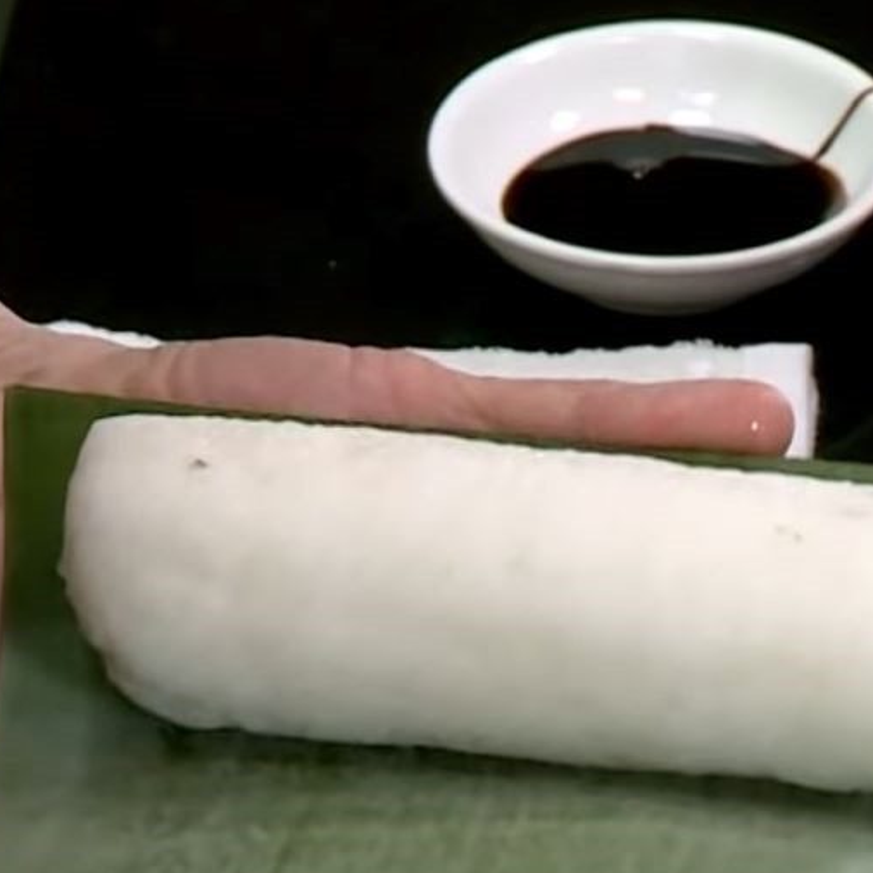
Operator: depth of the white bowl seen at (665, 97)
(in m) Roughly is fine. Tell me briefly.
Robot: Approximately 0.87 m.
Operator: Would the dark soy sauce seen at (672, 192) be more than 0.5 m from the camera in this shot?
Robot: yep
Operator: depth of point (385, 42)
(in m) Roughly is fine. Tell me briefly.
Robot: Somewhere near 0.91 m.
Operator: What depth does the camera see point (383, 732) at in m? Roughly is fine. Tell me briefly.
Robot: The depth is 0.57 m.
Operator: In three-dimensional space, how far apart are the dark soy sauce seen at (672, 192) and the white bowl seen at (665, 97) in m? Roughly is fine. Tell me briefly.
Robot: That's roughly 0.05 m.
Operator: What's the distance from my viewpoint to point (137, 461) in m? Roughly is fine. Tell me briefly.
Robot: Estimated at 0.57 m.
Operator: Tell me how far into the scene point (332, 378) sits, measured from the camera. (in m) Roughly is fine. Tell me briefly.
Robot: Its depth is about 0.65 m.
